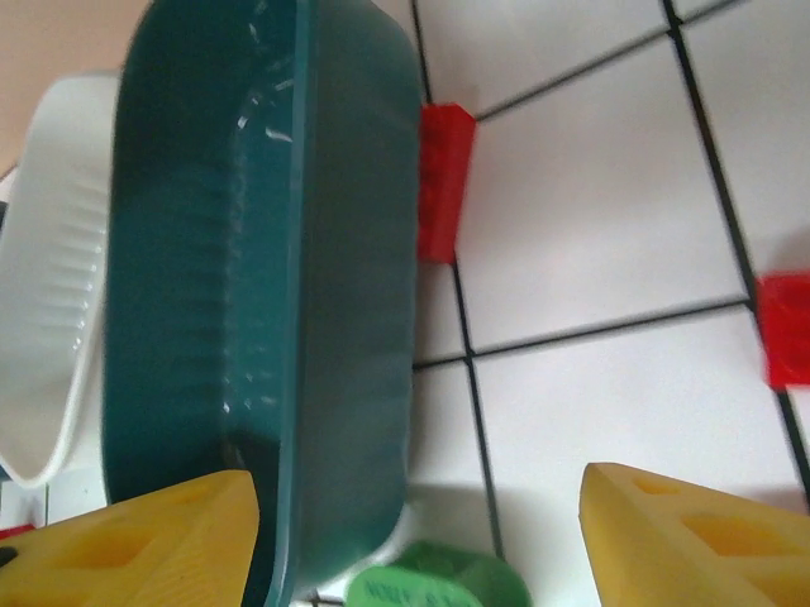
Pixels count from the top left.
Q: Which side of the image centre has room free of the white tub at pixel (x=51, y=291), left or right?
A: Right.
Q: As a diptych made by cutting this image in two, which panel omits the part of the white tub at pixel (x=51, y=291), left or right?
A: Right.
